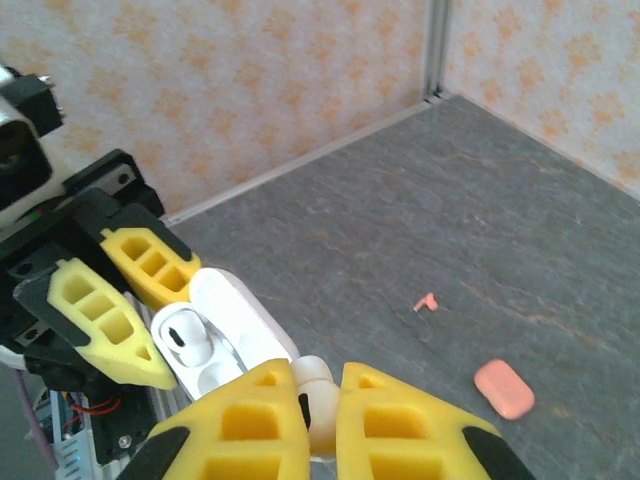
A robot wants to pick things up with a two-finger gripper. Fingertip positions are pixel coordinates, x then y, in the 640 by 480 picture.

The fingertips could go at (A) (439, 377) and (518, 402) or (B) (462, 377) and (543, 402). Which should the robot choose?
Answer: B

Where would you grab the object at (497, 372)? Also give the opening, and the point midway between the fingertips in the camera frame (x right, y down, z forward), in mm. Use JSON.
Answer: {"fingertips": [[479, 406], [522, 376]], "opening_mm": 64, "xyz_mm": [200, 174, 436]}

